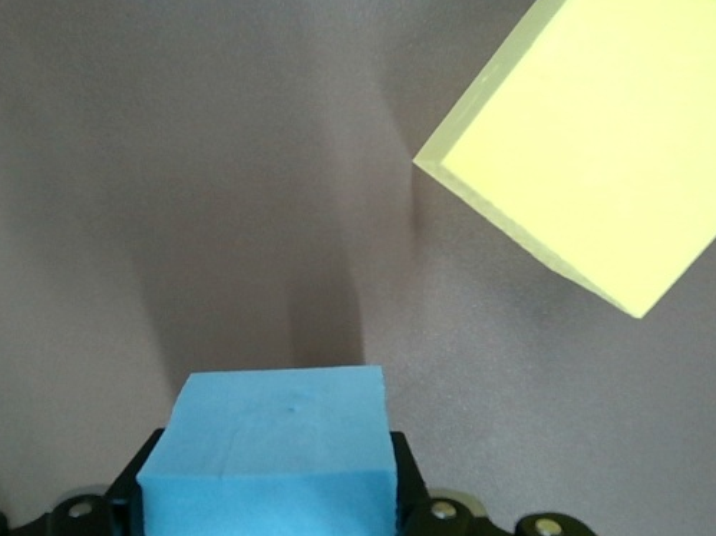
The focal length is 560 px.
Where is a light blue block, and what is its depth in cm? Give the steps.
Position in the image: (269, 479)
Opposite edges: (141, 485), (395, 485)
Size in the image = 395 - 141 = 254 px
Physical size ≈ 5.7 cm
Distance from the camera = focal length × physical size / size in the image = 560 × 5.7 / 254 = 12.6 cm
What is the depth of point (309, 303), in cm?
19.6
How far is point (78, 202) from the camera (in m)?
0.194
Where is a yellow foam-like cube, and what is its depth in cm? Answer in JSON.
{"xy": [606, 139], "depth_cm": 12.2}
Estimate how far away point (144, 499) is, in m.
0.126
